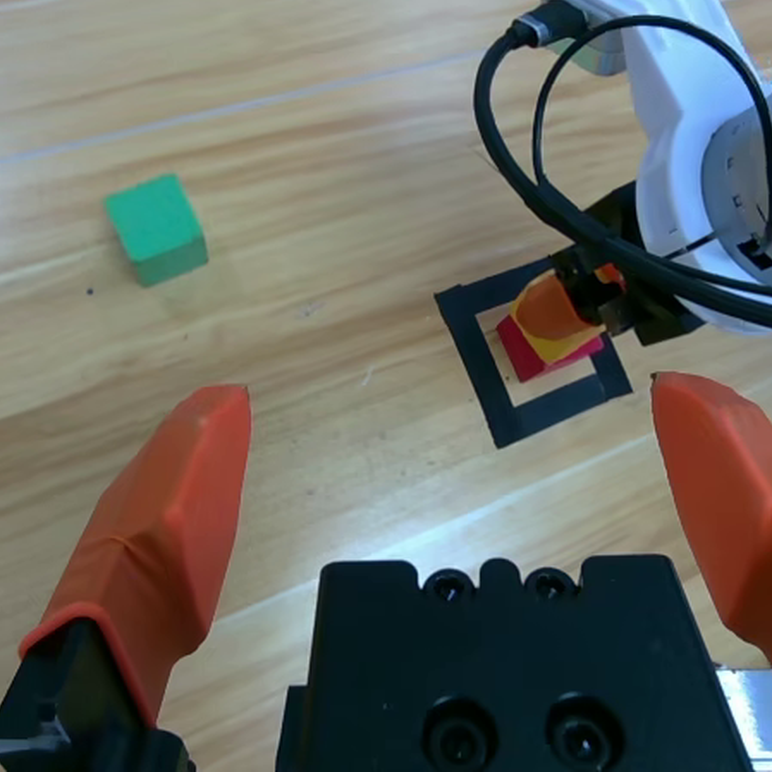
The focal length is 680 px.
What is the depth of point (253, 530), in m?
0.369
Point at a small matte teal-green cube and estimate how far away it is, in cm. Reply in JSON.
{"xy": [155, 220], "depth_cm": 35.4}
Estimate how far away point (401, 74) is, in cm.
45.1
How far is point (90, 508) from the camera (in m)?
0.354
